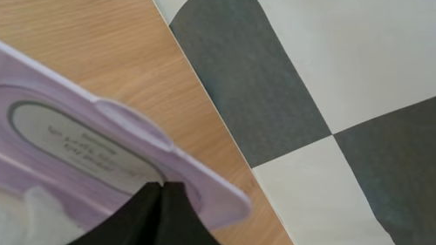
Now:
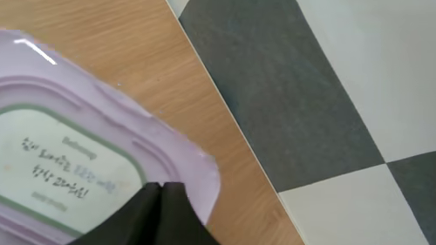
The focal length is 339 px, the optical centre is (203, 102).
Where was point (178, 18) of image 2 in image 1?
[168, 25]
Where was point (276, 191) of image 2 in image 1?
[250, 166]
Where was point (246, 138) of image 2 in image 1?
[225, 124]
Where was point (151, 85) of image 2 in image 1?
[148, 78]
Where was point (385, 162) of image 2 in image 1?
[332, 134]
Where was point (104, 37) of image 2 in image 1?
[109, 38]
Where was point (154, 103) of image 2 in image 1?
[151, 92]
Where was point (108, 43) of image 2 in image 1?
[113, 43]
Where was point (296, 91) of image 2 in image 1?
[265, 83]
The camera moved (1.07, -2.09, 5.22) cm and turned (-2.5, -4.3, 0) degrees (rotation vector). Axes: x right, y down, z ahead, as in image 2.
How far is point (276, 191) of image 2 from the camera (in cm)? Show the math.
Match in image 1: (250, 166)
Lens distortion: small
With the camera's turn undone = (250, 166) rotated by (2.5, 4.3, 0) degrees = (276, 152)
Disparity in y = 152 - 191 = -39 px
Pixels from centre = 152 - 102 = 50 px
Depth = (focal length * move down - pixels from centre * move ahead) / disparity = (339 * (-2.09) - 50 * 5.22) / (-39) = (-708.51 - 261) / (-39) = -969.51 / (-39) = 24.9 cm
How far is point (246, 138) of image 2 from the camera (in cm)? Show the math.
Match in image 1: (225, 124)
Lens distortion: small
With the camera's turn undone = (225, 124) rotated by (2.5, 4.3, 0) degrees = (251, 109)
Disparity in y = 109 - 138 = -29 px
Pixels from centre = 109 - 102 = 7 px
Depth = (focal length * move down - pixels from centre * move ahead) / disparity = (339 * (-2.09) - 7 * 5.22) / (-29) = (-708.51 - 36.54) / (-29) = -745.05 / (-29) = 25.7 cm
